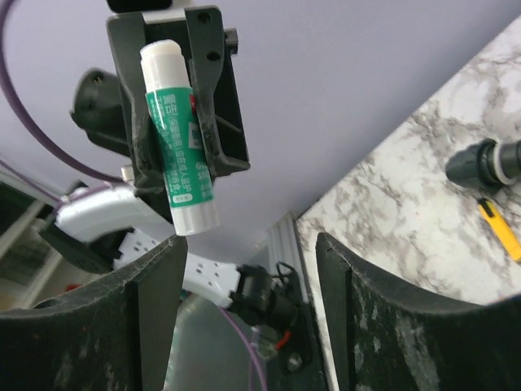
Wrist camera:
> Tell me the sideways distance I'd have to cover to line up with the glue stick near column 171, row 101. A rough figure will do.
Left 30 mm
> Please say if the yellow utility knife is on the left or right of the tool.
Right
> Along the tool's pointing axis, how far past the tip is the glue stick? A rough figure will do.
27 mm
